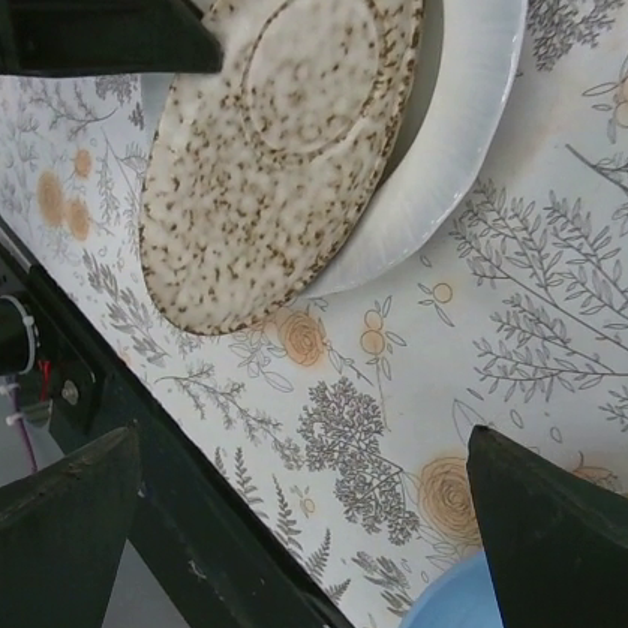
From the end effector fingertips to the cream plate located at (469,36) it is 0.13 meters.
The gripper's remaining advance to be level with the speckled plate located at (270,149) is 0.14 meters.
